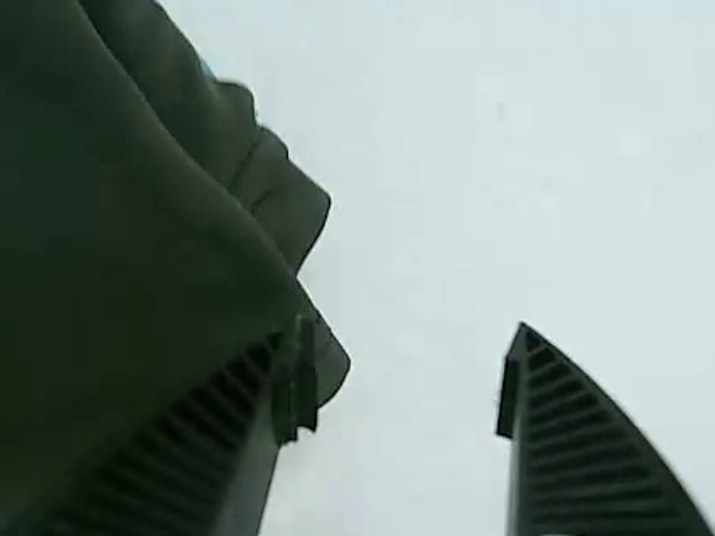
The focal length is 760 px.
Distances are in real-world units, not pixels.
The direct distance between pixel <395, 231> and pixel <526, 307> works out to 5 cm.
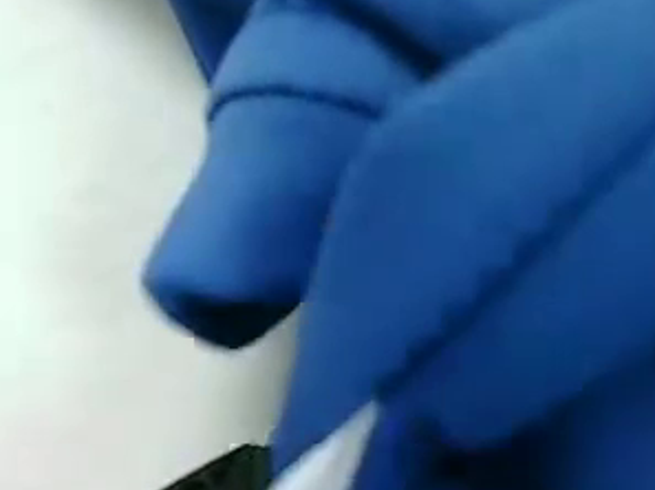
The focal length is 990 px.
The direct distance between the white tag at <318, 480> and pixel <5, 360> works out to 6 cm.
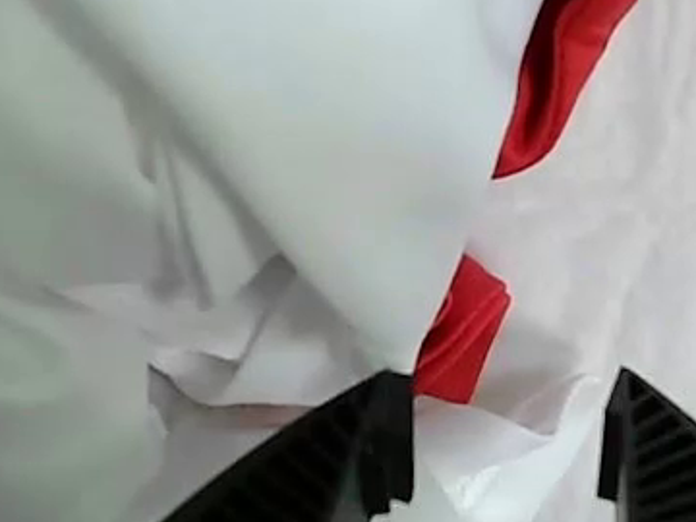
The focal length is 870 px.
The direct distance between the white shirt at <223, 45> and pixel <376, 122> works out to 2 cm.
